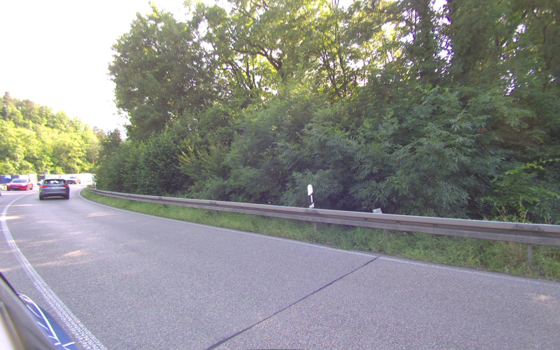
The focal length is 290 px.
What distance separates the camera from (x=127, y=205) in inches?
599

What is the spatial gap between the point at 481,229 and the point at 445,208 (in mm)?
2367

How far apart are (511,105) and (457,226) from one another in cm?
437

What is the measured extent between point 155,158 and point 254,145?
884 cm

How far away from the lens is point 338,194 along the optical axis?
7.46 metres

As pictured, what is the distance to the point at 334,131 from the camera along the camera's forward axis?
8904 mm

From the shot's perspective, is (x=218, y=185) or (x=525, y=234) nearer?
(x=525, y=234)

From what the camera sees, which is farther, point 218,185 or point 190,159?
point 190,159

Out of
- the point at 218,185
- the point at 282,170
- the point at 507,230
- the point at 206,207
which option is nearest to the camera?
the point at 507,230

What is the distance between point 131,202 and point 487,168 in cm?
1542

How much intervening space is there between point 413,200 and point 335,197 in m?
1.87

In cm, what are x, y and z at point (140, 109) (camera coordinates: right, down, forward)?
(-1150, -533, 2479)

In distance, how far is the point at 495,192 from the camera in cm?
782

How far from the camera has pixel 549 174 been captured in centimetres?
867

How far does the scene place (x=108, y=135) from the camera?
3071 centimetres

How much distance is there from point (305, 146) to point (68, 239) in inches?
284

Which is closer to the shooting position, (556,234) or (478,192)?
(556,234)

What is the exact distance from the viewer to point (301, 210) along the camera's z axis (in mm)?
7271

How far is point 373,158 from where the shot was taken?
24.1ft

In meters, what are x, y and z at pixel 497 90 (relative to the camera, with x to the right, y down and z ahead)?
(5.85, -2.13, 7.68)

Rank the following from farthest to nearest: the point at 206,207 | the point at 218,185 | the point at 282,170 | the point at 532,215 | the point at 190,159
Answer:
the point at 190,159, the point at 218,185, the point at 282,170, the point at 206,207, the point at 532,215

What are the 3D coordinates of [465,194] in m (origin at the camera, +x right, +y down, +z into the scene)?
(4.16, 0.45, 6.40)

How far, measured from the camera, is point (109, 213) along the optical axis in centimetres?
1316
